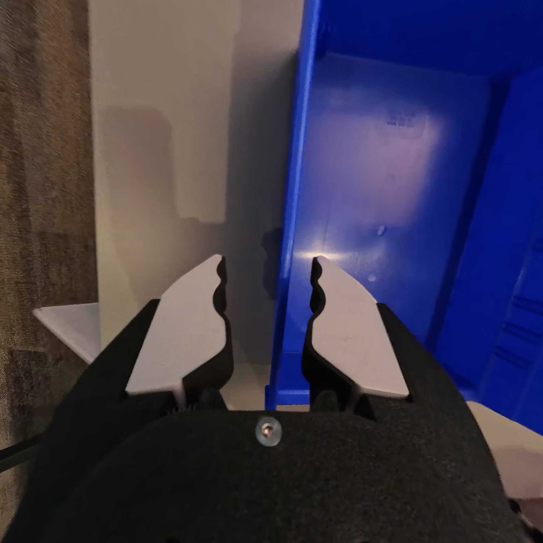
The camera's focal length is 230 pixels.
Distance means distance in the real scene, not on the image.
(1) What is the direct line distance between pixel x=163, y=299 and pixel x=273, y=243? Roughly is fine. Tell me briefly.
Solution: Best guess: 13 centimetres.
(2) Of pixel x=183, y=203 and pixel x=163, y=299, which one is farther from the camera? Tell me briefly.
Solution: Pixel x=183, y=203, it's more distant.
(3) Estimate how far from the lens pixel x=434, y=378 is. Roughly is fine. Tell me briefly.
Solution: Roughly 7 centimetres.
